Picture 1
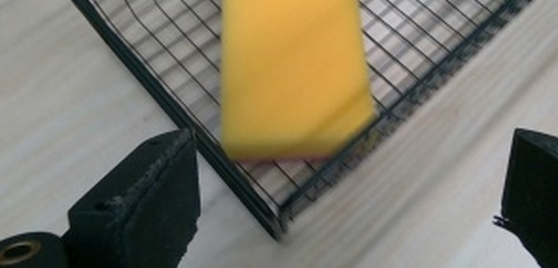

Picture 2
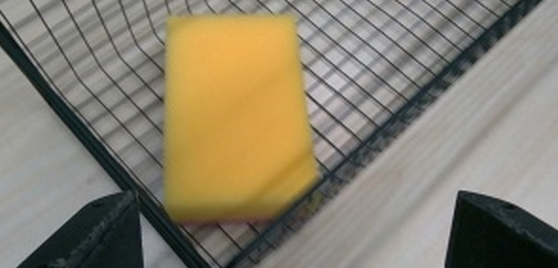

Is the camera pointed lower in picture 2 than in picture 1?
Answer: No.
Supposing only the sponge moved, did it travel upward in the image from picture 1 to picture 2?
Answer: No.
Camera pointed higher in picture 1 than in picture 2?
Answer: No.
